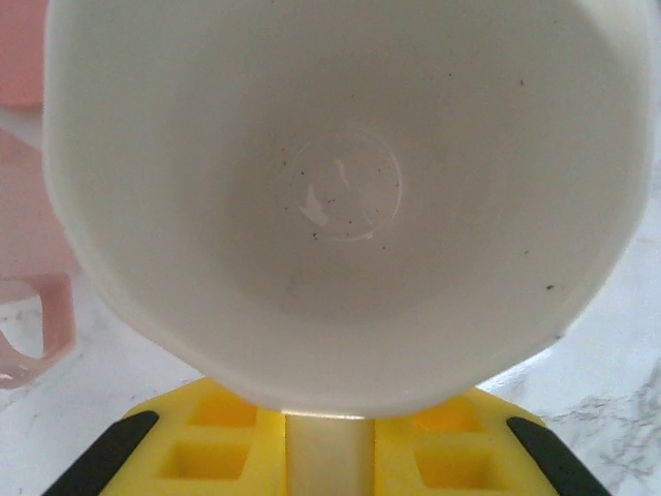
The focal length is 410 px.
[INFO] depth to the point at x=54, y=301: 8 inches.
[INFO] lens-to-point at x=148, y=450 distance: 2 inches.
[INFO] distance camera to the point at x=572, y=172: 3 inches.
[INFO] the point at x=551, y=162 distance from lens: 3 inches.
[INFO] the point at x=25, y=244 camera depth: 6 inches.
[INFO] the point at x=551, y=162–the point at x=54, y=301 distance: 9 inches.
